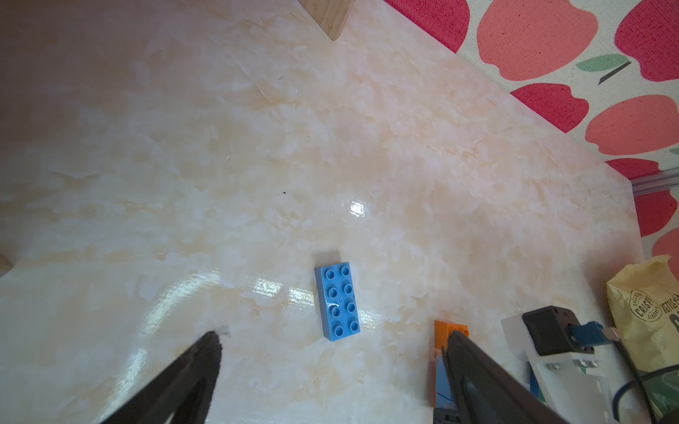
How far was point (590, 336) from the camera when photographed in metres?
0.178

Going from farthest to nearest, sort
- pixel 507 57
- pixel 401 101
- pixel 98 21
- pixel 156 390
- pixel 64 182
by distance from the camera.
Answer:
pixel 507 57 → pixel 401 101 → pixel 98 21 → pixel 64 182 → pixel 156 390

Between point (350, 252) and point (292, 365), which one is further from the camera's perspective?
point (350, 252)

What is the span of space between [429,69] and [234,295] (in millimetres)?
420

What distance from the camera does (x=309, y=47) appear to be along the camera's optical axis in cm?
30.8

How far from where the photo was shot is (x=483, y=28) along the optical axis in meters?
0.419

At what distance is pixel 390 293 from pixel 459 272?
0.368ft

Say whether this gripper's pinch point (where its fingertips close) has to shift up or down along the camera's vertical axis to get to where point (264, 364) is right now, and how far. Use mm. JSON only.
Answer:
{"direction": "down", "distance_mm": 80}

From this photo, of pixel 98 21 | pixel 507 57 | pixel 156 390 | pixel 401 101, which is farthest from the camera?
pixel 507 57

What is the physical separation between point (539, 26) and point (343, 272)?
1.665ft

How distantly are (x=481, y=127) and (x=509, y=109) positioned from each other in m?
0.103

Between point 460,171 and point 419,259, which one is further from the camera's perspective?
point 460,171

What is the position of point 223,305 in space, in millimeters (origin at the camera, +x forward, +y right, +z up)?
(209, -98, -80)

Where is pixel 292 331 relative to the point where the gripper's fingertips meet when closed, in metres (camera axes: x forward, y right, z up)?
(0.130, -0.041, -0.059)

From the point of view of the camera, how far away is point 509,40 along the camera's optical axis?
0.425 m

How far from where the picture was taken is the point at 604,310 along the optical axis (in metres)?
0.424

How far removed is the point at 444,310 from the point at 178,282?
0.290 metres

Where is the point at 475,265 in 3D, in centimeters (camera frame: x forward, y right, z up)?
(33.1, 19.5, -7.6)

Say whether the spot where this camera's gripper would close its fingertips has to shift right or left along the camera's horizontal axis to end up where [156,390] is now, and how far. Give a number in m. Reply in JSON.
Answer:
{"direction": "left", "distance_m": 0.048}

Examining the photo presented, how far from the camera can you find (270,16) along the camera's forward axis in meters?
0.297

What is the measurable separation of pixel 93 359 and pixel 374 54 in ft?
1.415

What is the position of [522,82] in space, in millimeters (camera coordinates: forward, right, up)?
(480, 379, 237)

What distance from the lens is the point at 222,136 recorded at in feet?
0.791

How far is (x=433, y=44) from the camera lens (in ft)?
1.352

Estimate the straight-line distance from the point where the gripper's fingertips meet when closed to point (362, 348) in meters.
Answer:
0.176

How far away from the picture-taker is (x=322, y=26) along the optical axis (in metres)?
0.321

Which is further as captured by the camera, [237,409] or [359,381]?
[359,381]
